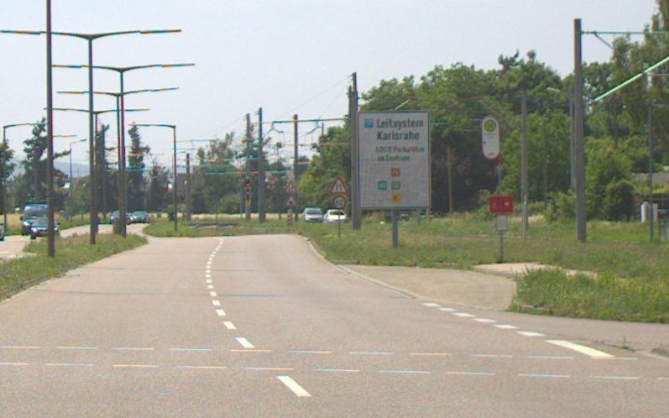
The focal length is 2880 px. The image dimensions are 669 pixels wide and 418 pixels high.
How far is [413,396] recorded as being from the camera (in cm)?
2411

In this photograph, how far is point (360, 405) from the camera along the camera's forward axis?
22888mm

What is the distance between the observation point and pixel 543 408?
23091 millimetres

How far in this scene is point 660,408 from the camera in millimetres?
23056

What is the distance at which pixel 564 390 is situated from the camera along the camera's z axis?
25.6 m

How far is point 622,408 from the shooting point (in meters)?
23.0

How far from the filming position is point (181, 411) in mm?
22052

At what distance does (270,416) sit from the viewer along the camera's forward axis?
70.9 ft

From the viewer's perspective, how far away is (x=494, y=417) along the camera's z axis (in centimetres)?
2182
